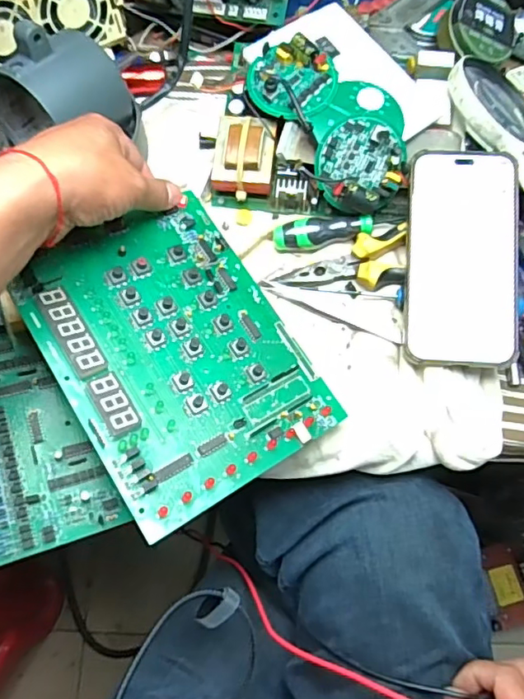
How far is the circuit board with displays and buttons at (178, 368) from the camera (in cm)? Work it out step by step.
Edge pixels: (75, 230), (243, 487)
Real size across the view ≈ 20.8 cm
Size in pixels = √((243 − 75)² + (487 − 230)²) = 307 px
Focal length ≈ 540 px
Distance from the camera = focal length × real size / size in pixels = 540 × 20.8 / 307 = 36.6 cm
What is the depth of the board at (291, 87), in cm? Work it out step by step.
Edge pixels: (257, 56), (325, 107)
Real size across the view ≈ 6.6 cm
Size in pixels = √((325 − 257)² + (107 − 56)²) = 85 px
Distance from the camera = focal length × real size / size in pixels = 540 × 6.6 / 85 = 41.9 cm
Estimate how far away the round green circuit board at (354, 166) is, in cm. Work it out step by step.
Edge pixels: (359, 118), (359, 214)
Real size across the view ≈ 7.4 cm
Size in pixels = 214 − 118 = 96 px
Distance from the camera = focal length × real size / size in pixels = 540 × 7.4 / 96 = 41.6 cm
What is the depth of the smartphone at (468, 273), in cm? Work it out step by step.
Edge pixels: (461, 151), (459, 365)
Real size across the view ≈ 15.8 cm
Size in pixels = √((461 − 459)² + (365 − 151)²) = 214 px
Distance from the camera = focal length × real size / size in pixels = 540 × 15.8 / 214 = 39.9 cm
